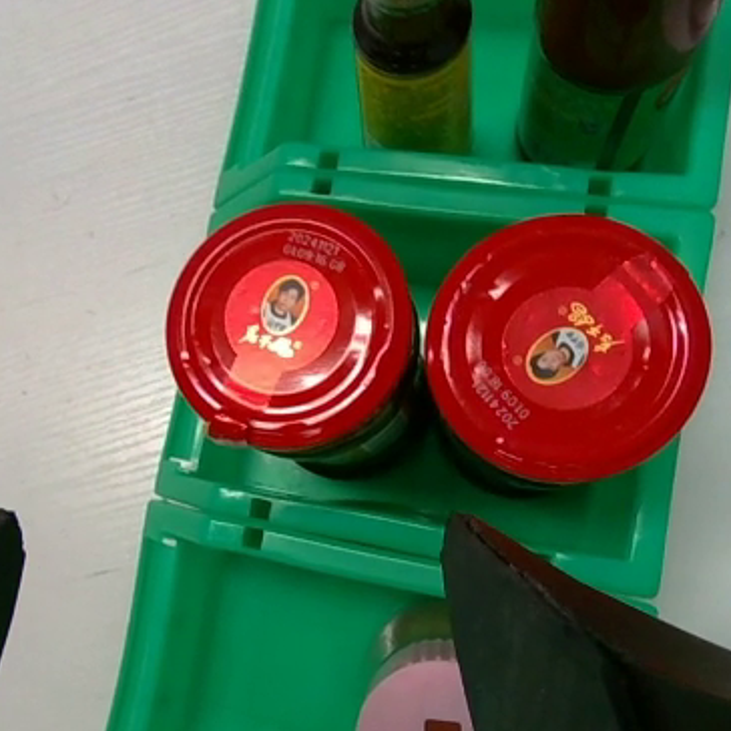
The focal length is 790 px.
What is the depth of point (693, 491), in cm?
30.4
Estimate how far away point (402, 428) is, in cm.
27.9
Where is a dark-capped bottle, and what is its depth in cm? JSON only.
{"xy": [412, 17], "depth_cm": 22.3}
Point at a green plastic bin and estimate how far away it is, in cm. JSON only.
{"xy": [296, 107], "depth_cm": 33.5}
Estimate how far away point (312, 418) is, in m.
0.200
